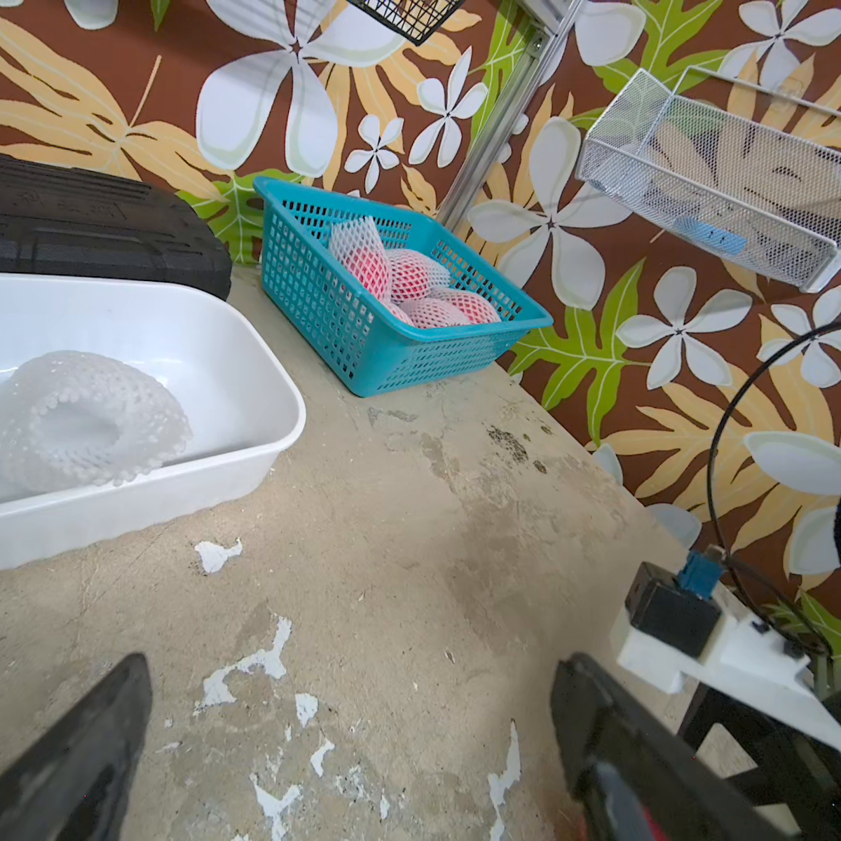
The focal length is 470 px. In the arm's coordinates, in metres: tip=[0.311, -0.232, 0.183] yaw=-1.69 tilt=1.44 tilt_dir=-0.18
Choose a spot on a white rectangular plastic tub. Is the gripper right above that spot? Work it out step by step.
White rectangular plastic tub: pixel (29, 280)
Spot straight below the gripper: below the picture
Error right in the picture ≈ -0.179 m
Error up in the picture ≈ 0.233 m
Picture right, in the arm's axes = (cos(yaw), sin(yaw)) = (cos(-1.69), sin(-1.69)) = (-0.119, -0.993)
Picture up, in the arm's axes = (-sin(yaw), cos(yaw)) = (0.993, -0.119)
Move = error right × picture right + error up × picture up = -0.179 × (-0.119, -0.993) + 0.233 × (0.993, -0.119) = (0.253, 0.150) m
Target = tip + move = (0.311, -0.232) + (0.253, 0.150) = (0.564, -0.082) m
Distance to move = √(0.253² + 0.150²) = 0.294 m
Lined up (within 0.02 m)? 0.294 ≥ 0.02, so no
